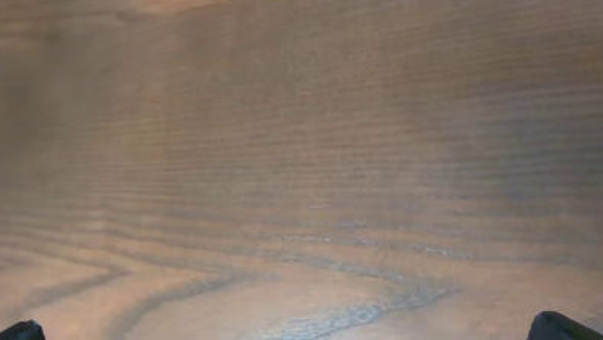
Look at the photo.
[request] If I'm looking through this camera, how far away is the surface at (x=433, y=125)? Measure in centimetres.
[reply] 24.6 cm.
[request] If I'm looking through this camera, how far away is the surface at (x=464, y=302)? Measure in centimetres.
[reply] 22.1 cm.
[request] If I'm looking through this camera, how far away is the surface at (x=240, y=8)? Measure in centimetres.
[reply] 31.7 cm.
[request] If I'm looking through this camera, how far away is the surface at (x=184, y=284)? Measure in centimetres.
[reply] 28.2 cm.
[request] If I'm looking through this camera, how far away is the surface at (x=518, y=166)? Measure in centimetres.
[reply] 22.6 cm.
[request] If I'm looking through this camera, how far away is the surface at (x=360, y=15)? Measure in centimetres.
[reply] 27.9 cm.
